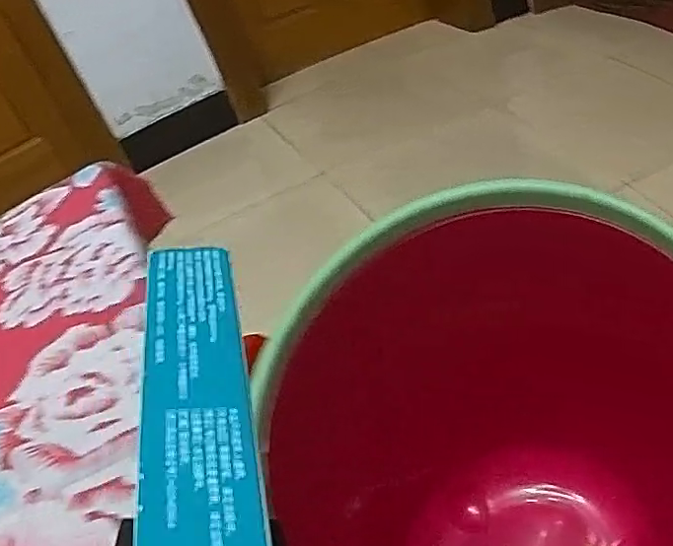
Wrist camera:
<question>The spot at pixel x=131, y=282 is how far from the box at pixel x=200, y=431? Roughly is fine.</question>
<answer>22 cm</answer>
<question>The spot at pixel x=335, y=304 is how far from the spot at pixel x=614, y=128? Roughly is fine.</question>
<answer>128 cm</answer>
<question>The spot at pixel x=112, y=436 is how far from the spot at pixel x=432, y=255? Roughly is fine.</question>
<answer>19 cm</answer>
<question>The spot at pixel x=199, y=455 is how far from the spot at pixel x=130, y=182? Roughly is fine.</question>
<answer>42 cm</answer>
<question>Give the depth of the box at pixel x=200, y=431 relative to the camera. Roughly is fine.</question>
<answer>9 cm</answer>
